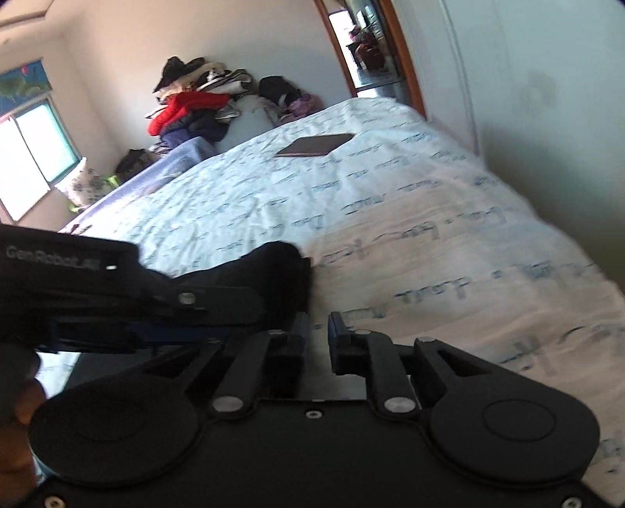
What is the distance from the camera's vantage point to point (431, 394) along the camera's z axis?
68 millimetres

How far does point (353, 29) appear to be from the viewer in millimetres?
3432

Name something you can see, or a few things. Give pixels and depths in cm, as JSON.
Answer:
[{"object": "pants", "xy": [270, 270], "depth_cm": 20.8}]

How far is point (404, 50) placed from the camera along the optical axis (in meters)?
1.220

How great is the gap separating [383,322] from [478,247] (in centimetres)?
8.5

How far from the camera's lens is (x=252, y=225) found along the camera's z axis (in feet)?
1.123

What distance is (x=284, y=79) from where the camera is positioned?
2.224m

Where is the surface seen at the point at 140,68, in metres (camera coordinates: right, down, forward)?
(-1.755, -1.856, 2.111)

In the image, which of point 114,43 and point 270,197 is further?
point 114,43

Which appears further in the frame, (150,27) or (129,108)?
(129,108)

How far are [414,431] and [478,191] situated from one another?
0.234 meters

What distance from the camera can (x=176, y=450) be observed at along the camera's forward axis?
40mm

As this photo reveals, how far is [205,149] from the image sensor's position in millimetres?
1254

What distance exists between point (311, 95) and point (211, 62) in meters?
0.994

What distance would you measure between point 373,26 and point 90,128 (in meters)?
4.048

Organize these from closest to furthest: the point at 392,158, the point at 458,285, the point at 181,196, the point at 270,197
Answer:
the point at 458,285
the point at 392,158
the point at 270,197
the point at 181,196

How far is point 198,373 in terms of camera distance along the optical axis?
0.220 feet

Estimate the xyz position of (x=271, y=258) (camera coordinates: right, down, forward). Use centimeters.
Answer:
(-3.2, 0.4, 21.5)
